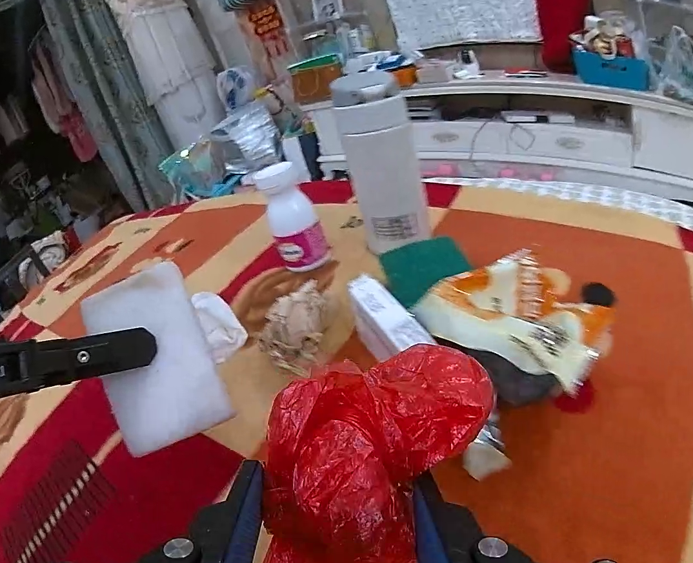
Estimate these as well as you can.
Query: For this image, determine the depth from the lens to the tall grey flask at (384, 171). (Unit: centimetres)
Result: It's about 33.6 centimetres away.
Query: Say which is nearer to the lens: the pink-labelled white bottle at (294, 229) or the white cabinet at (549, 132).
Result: The pink-labelled white bottle is the nearer one.
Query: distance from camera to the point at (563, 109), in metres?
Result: Looks like 1.477 metres.
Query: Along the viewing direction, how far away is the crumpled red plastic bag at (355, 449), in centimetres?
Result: Depth: 8.8 centimetres.
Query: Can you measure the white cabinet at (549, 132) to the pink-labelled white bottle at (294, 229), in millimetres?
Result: approx 1479 millimetres
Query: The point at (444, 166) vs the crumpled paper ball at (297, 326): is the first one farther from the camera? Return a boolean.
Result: True
